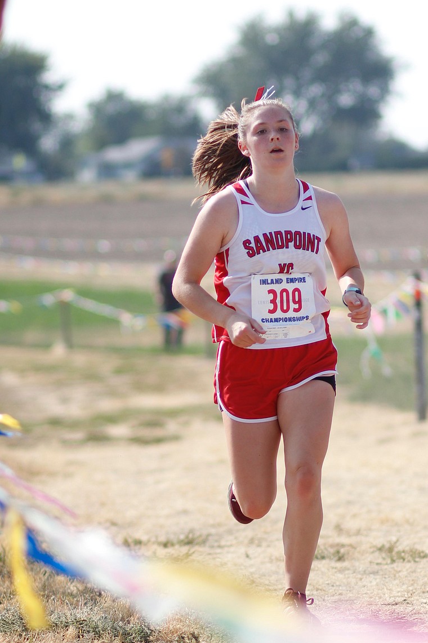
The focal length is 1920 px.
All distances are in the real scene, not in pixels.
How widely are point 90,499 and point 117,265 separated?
54084 millimetres

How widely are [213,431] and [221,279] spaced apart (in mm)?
11511

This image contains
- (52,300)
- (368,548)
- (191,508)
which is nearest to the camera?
(368,548)

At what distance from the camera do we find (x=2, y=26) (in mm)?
4342

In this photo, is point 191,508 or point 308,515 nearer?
point 308,515

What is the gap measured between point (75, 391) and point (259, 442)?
58.9ft

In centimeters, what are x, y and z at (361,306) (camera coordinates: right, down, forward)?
(57, -6, 735)

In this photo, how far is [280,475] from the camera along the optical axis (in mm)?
15524

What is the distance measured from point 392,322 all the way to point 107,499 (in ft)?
23.2

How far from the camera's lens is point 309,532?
731 cm

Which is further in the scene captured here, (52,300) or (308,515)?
(52,300)

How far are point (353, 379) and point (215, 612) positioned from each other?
16.7m

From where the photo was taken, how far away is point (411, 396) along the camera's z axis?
21490 millimetres

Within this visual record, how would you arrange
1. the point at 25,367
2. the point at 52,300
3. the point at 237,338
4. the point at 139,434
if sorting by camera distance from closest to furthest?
the point at 237,338 → the point at 139,434 → the point at 25,367 → the point at 52,300

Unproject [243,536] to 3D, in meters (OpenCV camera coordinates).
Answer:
(0.16, 1.21, 10.77)

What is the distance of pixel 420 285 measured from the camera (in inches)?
701

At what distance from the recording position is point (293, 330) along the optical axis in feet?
24.7

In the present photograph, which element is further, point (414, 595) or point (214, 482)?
point (214, 482)

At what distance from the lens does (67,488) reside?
1407 cm

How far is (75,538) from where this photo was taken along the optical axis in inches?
194

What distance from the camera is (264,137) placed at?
751cm

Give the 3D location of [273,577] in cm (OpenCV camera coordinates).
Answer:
(27, 117, 883)

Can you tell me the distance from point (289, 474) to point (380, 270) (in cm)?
4933
